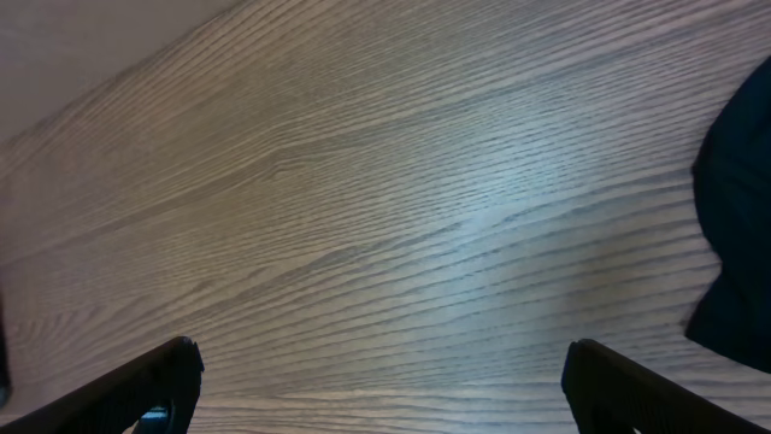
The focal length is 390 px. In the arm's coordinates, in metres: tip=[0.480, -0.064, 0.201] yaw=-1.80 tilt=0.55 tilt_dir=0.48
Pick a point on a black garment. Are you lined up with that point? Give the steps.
Black garment: pixel (729, 326)
Going straight down, the gripper lands at: (488, 258)
Gap right in the image ≈ 0.141 m
Gap up in the image ≈ -0.032 m
Image right, in the arm's axes = (cos(yaw), sin(yaw)) = (cos(-1.80), sin(-1.80)) = (-0.227, -0.974)
Image up, in the arm's axes = (-sin(yaw), cos(yaw)) = (0.974, -0.227)
Move = gap right * image right + gap up * image up = 0.141 * (-0.227, -0.974) + (-0.032) * (0.974, -0.227) = (-0.063, -0.130) m
Target = tip + move = (0.480, -0.064) + (-0.063, -0.130) = (0.417, -0.194) m
Distance to move = sqrt((-0.063)^2 + (-0.130)^2) = 0.144 m
Lined up (within 0.02 m)? 0.144 >= 0.02, so no
